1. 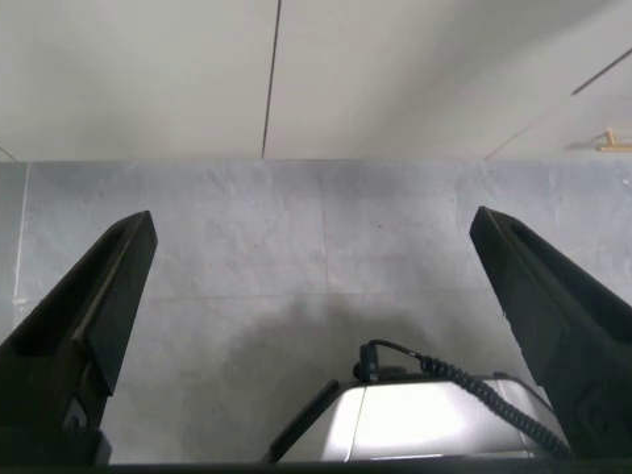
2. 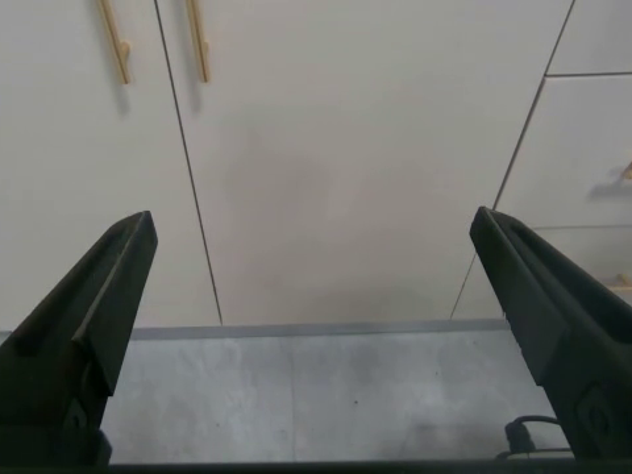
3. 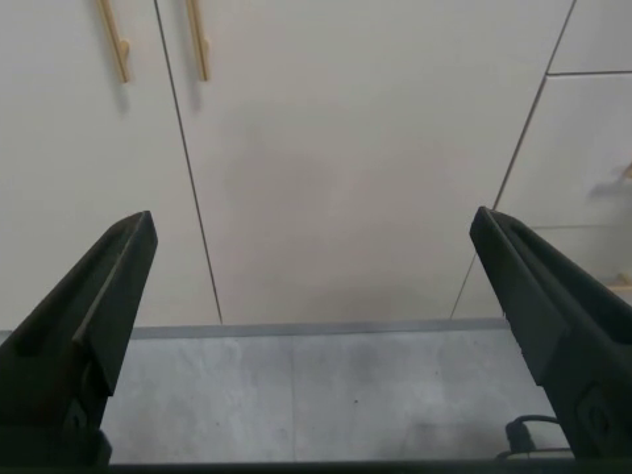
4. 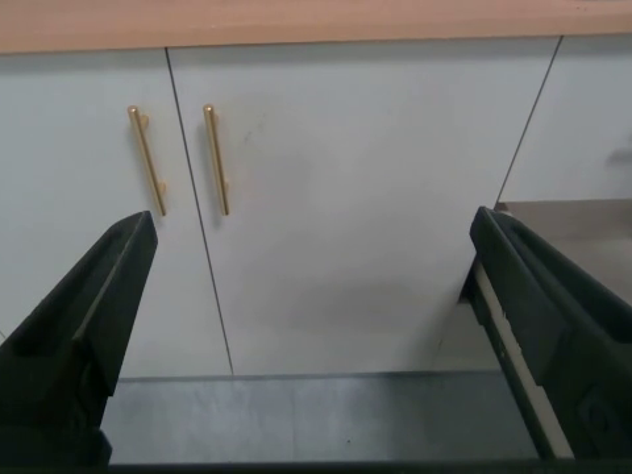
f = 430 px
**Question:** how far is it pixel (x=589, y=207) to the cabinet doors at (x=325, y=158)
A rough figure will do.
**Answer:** About 20 inches

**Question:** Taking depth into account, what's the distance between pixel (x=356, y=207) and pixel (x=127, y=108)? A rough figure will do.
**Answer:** About 12 inches

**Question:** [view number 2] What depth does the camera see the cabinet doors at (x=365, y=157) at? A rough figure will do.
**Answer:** About 21 inches

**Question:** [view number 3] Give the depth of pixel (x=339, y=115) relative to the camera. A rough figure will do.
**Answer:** About 19 inches

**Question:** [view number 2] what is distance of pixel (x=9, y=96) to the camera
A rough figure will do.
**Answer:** About 17 inches

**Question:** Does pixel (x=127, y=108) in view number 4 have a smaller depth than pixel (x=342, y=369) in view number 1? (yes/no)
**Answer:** Yes

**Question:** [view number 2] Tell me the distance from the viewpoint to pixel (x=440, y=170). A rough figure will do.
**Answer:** About 22 inches

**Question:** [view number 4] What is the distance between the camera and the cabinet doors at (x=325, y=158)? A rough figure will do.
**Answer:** About 20 inches

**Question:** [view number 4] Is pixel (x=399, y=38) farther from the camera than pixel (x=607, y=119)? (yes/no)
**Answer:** No

